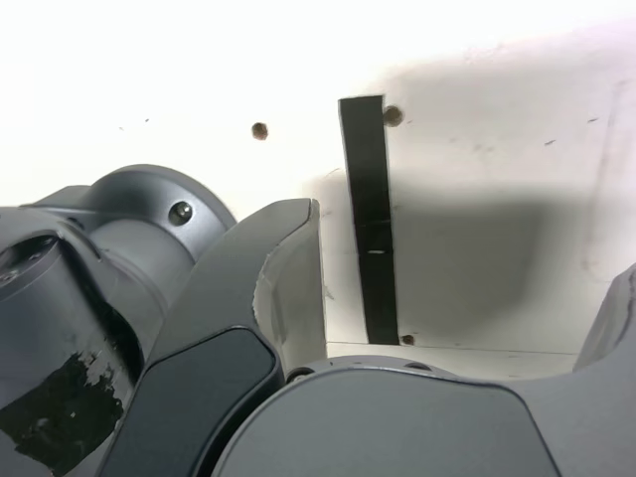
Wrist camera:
<question>is the thin black strip located at (361, 113) over 42 millimetres wide
Answer yes or no.</question>
<answer>No.</answer>
<question>Can you tell how far the thin black strip located at (361, 113) is from the camera? Measure in millimetres.</question>
<answer>175</answer>
